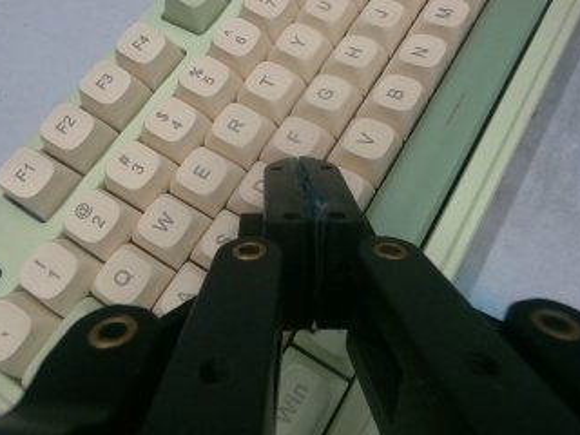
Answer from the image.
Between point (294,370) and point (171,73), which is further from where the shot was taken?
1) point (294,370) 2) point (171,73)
2
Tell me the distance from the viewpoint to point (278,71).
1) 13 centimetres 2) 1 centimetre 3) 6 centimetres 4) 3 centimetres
1
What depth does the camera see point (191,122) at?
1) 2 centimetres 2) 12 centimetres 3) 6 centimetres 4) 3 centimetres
2
